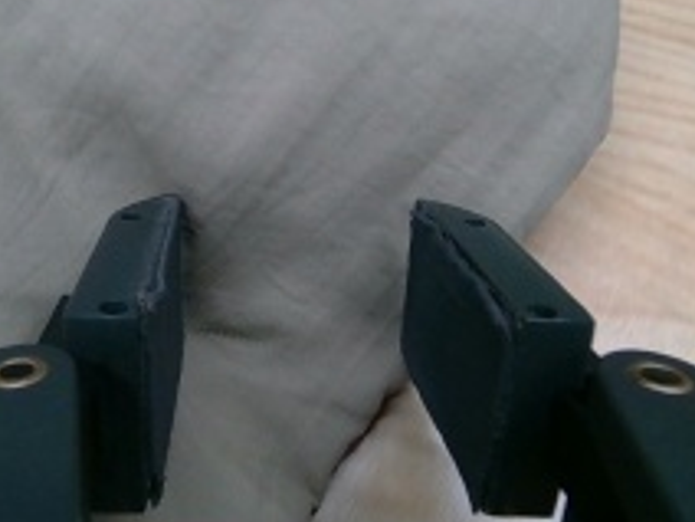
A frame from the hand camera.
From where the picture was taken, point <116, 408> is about 0.071 meters away.
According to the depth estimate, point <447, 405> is 0.087 meters from the camera.
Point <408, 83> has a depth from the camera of 0.110 meters.
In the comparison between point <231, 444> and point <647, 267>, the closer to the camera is point <231, 444>.
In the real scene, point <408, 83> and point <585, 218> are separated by 0.046 meters, point to point.
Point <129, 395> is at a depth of 0.071 meters.
